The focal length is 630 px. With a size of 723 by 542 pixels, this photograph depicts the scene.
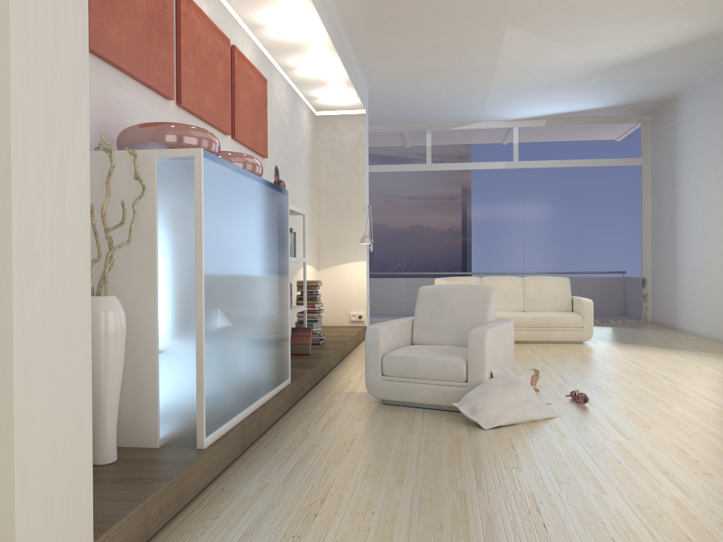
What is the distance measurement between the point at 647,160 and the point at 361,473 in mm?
9685

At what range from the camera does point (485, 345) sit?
420cm

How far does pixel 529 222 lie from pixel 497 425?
778 centimetres

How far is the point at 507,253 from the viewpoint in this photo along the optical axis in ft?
36.7

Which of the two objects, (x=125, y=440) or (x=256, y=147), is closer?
(x=125, y=440)

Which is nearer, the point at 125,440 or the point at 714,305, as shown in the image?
the point at 125,440

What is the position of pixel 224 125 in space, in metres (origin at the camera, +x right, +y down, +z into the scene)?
(-1.11, -1.18, 5.06)

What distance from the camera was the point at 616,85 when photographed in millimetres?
8986

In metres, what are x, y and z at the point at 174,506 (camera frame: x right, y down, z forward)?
(-0.75, 0.94, 2.50)

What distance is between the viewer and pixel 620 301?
35.9 feet

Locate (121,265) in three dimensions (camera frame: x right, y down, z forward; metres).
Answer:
(-1.13, -0.02, 2.94)

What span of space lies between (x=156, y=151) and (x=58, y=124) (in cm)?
117

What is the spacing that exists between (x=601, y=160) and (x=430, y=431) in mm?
8587

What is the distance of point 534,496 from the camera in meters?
2.72

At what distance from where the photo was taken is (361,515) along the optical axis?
2529mm

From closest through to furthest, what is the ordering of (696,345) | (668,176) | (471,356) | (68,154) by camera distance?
1. (68,154)
2. (471,356)
3. (696,345)
4. (668,176)

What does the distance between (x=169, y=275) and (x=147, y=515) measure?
3.57 ft

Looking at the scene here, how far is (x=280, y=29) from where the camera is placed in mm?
5864

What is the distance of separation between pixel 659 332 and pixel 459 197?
961cm

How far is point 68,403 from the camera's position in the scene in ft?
5.91

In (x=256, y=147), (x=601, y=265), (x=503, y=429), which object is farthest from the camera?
(x=601, y=265)

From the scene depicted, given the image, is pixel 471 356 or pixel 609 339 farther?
pixel 609 339

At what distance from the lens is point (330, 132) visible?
29.3 ft
